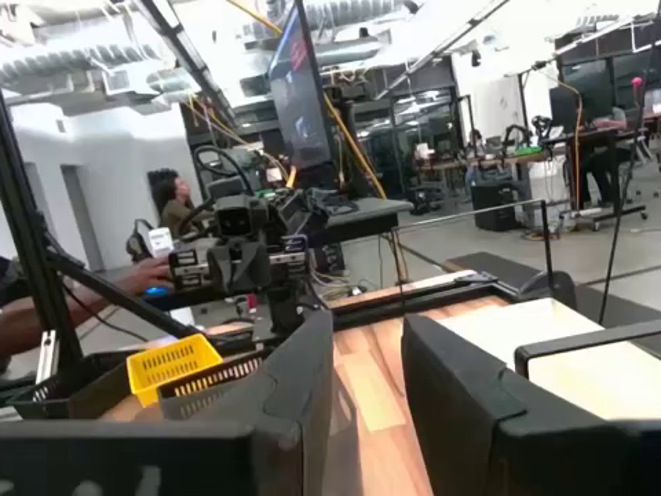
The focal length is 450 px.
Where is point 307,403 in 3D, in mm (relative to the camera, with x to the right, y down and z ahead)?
(-3, 23, 65)

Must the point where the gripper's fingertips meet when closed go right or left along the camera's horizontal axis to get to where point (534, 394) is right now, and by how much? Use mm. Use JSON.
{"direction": "right", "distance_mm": 20}

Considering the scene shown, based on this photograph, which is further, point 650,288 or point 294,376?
point 650,288

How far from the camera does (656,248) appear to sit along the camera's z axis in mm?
3196

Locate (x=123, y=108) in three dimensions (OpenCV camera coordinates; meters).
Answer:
(-2.221, -1.498, 4.762)

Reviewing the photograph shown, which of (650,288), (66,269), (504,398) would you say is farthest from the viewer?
(650,288)

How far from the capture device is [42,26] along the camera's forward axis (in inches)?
142.16

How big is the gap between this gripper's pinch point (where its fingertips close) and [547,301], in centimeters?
63.5

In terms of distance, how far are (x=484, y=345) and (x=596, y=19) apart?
536.0 cm

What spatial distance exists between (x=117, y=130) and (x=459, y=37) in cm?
381.7

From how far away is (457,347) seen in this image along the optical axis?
0.274 feet

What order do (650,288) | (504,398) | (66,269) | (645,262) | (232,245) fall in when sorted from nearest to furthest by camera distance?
(504,398) < (232,245) < (66,269) < (650,288) < (645,262)

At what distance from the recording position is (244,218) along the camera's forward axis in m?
0.599

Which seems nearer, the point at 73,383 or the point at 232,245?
the point at 232,245

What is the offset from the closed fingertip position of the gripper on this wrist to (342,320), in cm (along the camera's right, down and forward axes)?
(1.0, 10.6, 66.2)

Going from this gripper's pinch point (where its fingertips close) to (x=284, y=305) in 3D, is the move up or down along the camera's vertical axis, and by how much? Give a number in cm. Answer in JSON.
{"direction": "down", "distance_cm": 7.4}

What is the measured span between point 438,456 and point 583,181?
425.6 cm

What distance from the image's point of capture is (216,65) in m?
3.935

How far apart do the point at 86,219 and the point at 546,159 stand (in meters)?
4.611

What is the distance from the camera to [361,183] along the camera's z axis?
1489 mm

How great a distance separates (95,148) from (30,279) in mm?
4749

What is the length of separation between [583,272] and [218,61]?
3.378 m

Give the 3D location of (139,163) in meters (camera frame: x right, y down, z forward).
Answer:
(-2.056, -0.912, 4.797)

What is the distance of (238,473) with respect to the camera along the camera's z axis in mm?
37

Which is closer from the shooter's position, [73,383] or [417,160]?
[73,383]

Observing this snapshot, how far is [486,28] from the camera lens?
4.835m

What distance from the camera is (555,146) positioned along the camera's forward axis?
12.089 ft
